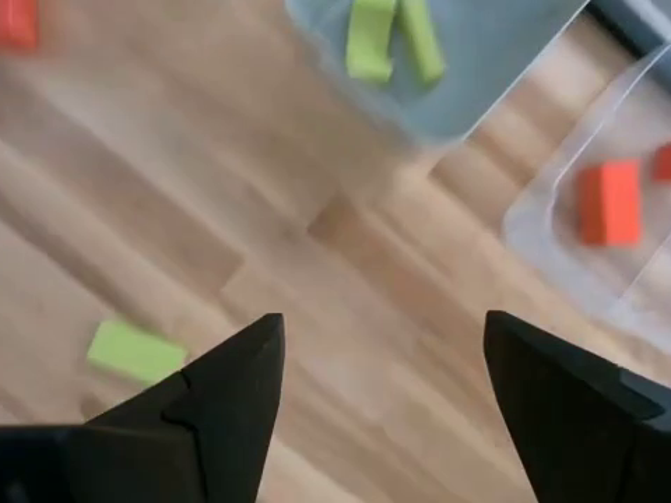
> Could you estimate how far the spot at pixel <115, 127> is from the camera (m)? Reply in plain English.
The camera is separated from the spot at pixel <115, 127> by 0.330 meters.
> What's the depth of the spot at pixel <267, 32> in this frame (m)? Reply in plain English.
The spot at pixel <267, 32> is at a depth of 0.340 meters.
> the spot at pixel <635, 161> further than 0.72 meters from cam
Reply YES or NO.
NO
> How far do you reckon the spot at pixel <635, 161> is from the spot at pixel <403, 238> (m)? Reply in plain English.
The distance of the spot at pixel <635, 161> from the spot at pixel <403, 238> is about 0.204 meters.
> the depth at the spot at pixel <516, 125> (m)? Reply in plain English.
The distance between the camera and the spot at pixel <516, 125> comes out to 0.357 meters.
> the depth at the spot at pixel <403, 238> (m)? Reply in plain English.
The spot at pixel <403, 238> sits 0.353 meters from the camera.
> What is the distance between the camera and the spot at pixel <122, 116> (m)? Reply in plain English.
Seen from the camera, the spot at pixel <122, 116> lies at a depth of 0.331 meters.
